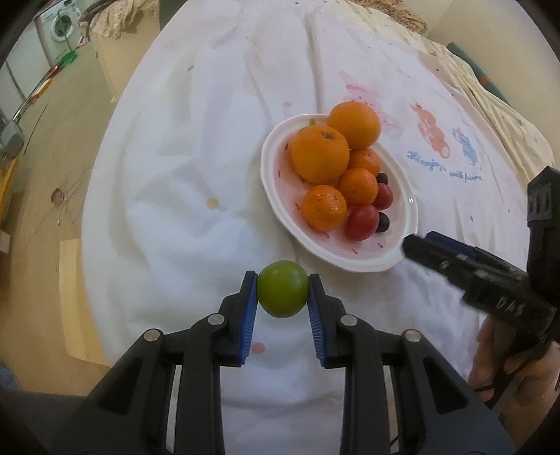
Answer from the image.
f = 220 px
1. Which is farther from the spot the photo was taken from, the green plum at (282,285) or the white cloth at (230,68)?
My answer is the white cloth.
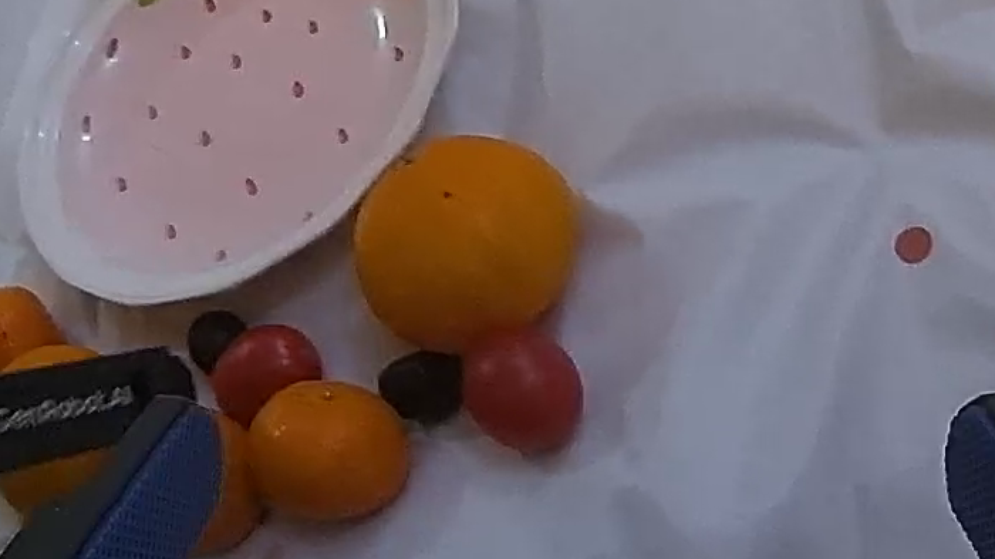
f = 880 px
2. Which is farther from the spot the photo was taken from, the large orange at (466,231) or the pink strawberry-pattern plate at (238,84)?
My answer is the pink strawberry-pattern plate.
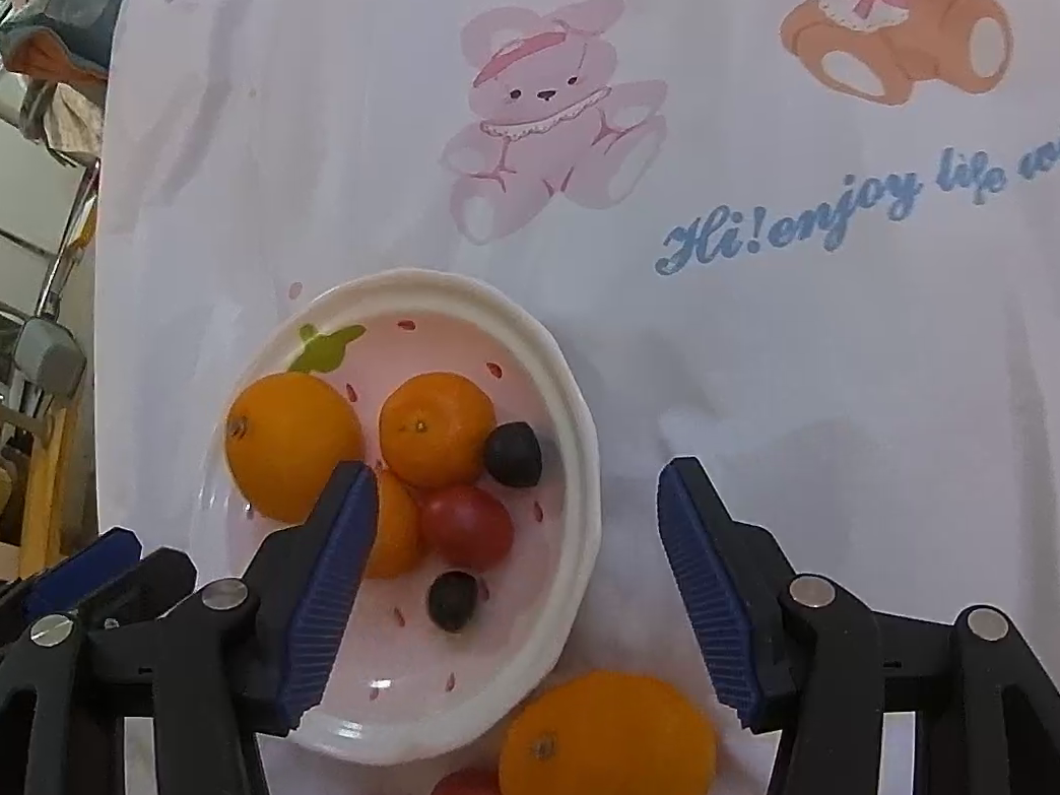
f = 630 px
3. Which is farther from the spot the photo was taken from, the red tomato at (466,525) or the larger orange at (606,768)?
My answer is the red tomato.
